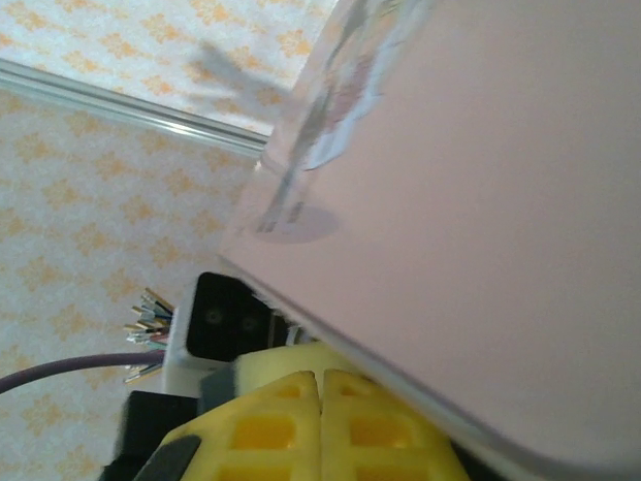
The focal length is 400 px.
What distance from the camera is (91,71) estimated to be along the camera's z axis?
0.700 m

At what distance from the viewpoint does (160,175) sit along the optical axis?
2.536ft

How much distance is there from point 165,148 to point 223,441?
80.8 centimetres

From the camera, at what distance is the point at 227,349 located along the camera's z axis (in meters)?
0.182

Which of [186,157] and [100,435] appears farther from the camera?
[186,157]

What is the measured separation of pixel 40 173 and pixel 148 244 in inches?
8.40

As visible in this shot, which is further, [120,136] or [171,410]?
[120,136]

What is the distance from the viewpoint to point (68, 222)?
2.279 feet

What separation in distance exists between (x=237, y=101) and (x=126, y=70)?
0.192m

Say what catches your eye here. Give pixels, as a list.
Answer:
- tin [485, 201]

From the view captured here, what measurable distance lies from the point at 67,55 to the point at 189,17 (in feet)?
0.836

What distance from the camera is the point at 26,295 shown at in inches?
25.45

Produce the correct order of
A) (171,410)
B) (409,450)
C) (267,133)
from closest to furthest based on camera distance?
(409,450), (171,410), (267,133)

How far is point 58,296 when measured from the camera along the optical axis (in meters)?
0.663

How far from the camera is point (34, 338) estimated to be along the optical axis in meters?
0.637

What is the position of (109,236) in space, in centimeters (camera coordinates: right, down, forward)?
(-37.3, -0.6, 71.4)

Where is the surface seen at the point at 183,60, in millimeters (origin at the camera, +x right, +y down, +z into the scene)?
(-223, -293, 652)

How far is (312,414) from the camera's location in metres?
0.071
